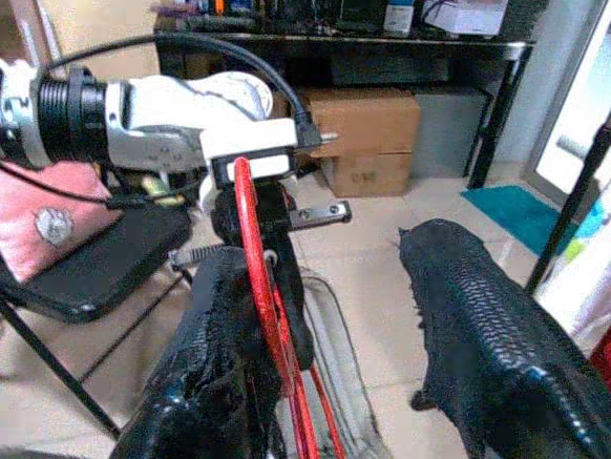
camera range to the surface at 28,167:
11.8in
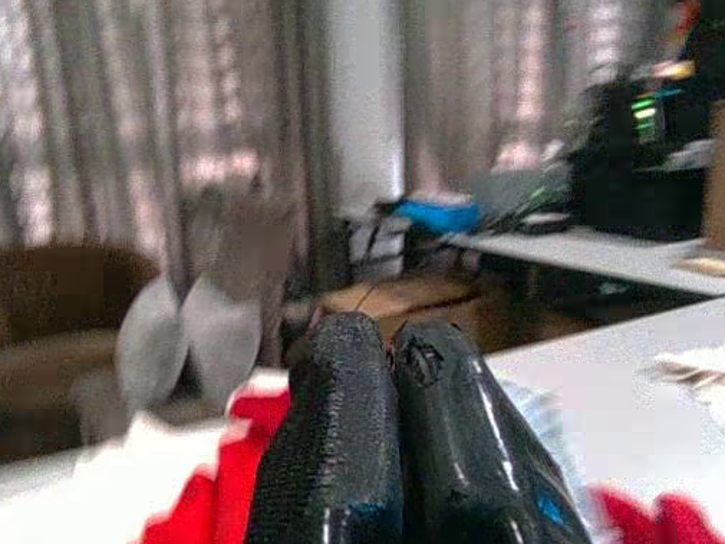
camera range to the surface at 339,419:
2.6in
